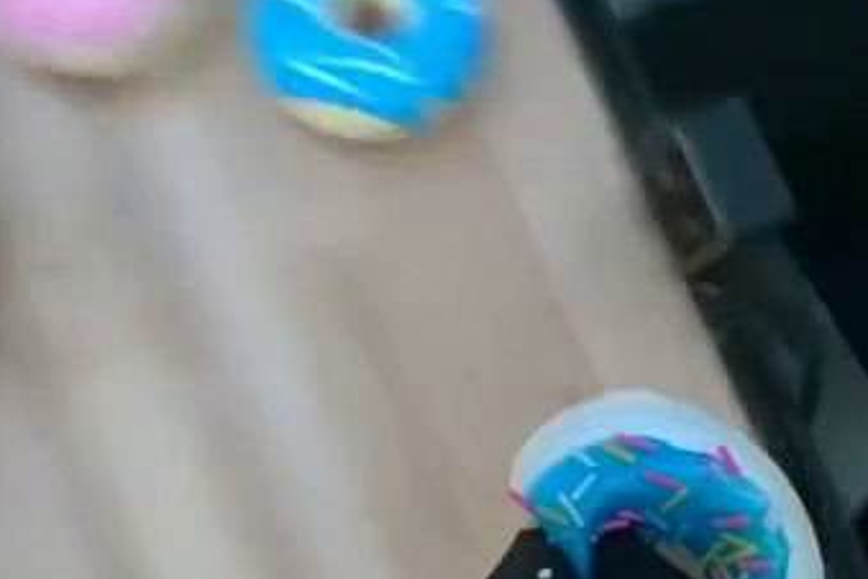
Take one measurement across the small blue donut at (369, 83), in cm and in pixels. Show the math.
Actual size ≈ 8.2 cm
Edge pixels: (247, 37), (485, 37)
Size in pixels = 485 - 247 = 238 px
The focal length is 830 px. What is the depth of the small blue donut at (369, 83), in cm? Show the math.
Depth = focal length * actual size / size in pixels = 830 * 8.2 / 238 = 28.6 cm
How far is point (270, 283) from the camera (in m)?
0.296
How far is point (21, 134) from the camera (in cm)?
29.6
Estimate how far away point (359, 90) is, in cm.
28.7
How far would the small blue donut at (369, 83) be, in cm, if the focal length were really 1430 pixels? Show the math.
Depth = focal length * actual size / size in pixels = 1430 * 8.2 / 238 = 49.3 cm
